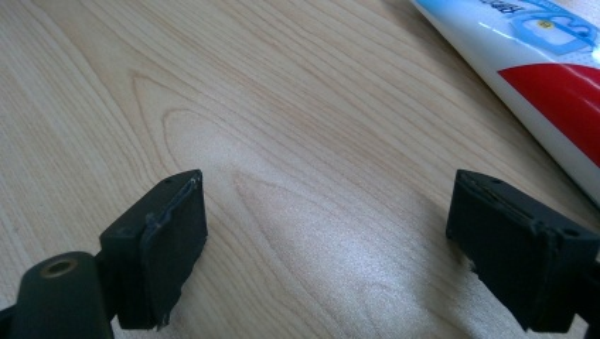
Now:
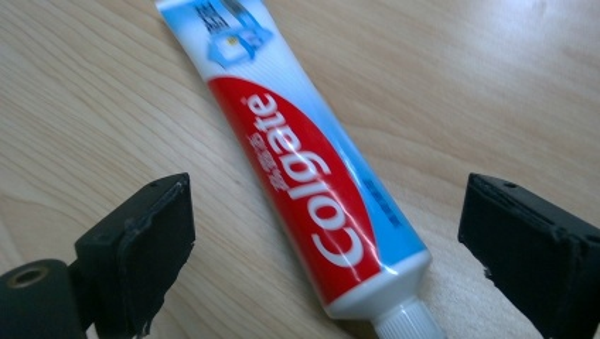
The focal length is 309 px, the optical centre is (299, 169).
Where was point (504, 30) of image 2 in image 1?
out of view
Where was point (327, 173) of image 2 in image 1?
out of view
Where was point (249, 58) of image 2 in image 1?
[588, 45]
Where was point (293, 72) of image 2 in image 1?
out of view
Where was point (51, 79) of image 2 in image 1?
[268, 45]
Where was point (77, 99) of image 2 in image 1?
[303, 70]
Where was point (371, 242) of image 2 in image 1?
out of view
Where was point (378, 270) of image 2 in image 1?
out of view
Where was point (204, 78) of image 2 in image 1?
[499, 64]
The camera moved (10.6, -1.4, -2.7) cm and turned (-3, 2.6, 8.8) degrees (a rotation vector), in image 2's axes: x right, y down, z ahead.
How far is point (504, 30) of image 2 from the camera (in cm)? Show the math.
Match in image 1: out of view, so can't triangulate
Depth: about 17.2 cm
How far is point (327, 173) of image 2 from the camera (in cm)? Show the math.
Match in image 1: out of view, so can't triangulate
Depth: about 10.0 cm
